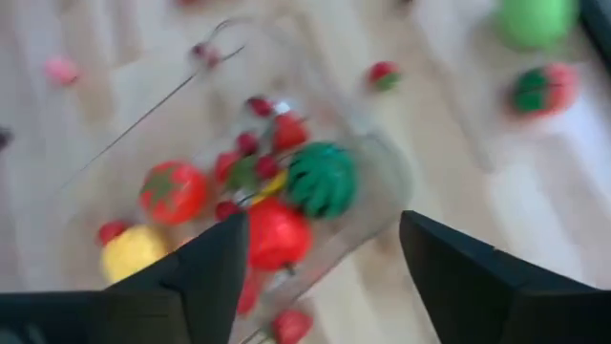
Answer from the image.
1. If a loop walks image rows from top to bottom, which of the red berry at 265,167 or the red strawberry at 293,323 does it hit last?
the red strawberry
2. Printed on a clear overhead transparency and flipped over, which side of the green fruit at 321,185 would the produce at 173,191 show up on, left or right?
right
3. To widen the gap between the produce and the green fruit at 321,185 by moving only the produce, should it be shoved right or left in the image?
left
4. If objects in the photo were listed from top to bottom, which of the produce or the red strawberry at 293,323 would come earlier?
the produce
